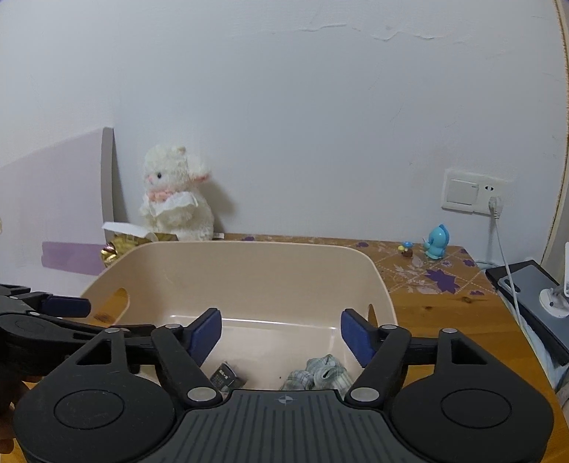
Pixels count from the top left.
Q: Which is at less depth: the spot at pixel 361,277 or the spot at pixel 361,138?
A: spot at pixel 361,277
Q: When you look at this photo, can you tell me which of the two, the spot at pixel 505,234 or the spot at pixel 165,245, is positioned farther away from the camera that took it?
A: spot at pixel 505,234
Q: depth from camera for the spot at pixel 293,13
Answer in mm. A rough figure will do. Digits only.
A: 429
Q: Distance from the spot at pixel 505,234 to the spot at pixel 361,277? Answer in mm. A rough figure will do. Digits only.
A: 536
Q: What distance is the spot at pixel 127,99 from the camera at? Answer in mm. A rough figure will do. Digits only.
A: 539
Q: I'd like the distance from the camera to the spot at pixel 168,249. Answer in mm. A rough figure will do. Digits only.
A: 333
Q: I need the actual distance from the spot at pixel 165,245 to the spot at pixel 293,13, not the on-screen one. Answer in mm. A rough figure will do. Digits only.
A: 495
